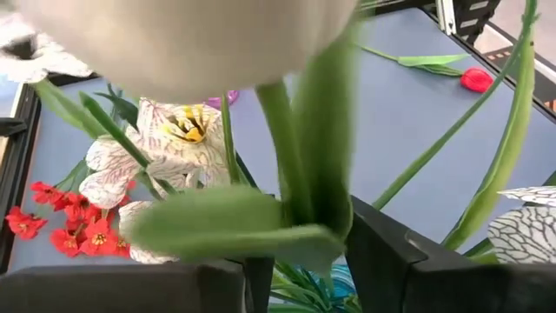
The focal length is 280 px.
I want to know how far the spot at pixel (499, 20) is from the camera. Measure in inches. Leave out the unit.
81.9
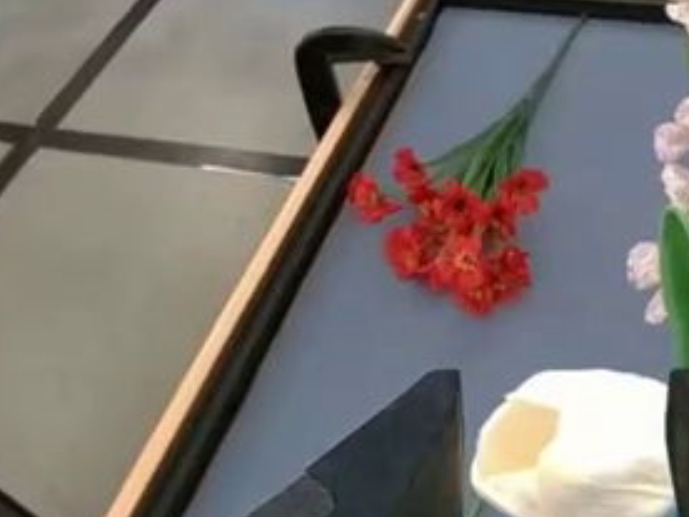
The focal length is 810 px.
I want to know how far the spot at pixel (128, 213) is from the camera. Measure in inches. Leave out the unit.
76.8
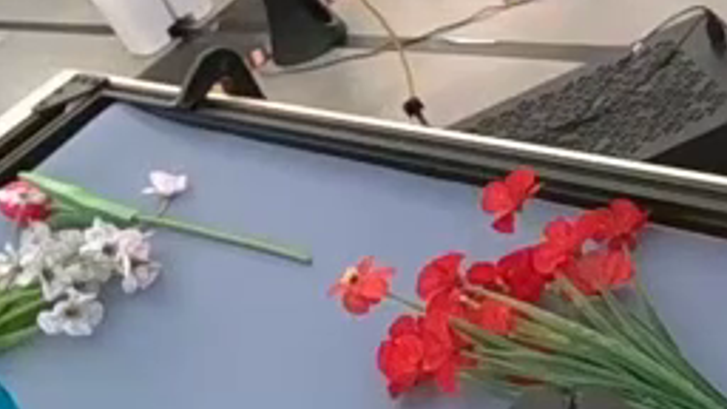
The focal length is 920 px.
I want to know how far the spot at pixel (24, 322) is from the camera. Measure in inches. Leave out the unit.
25.4
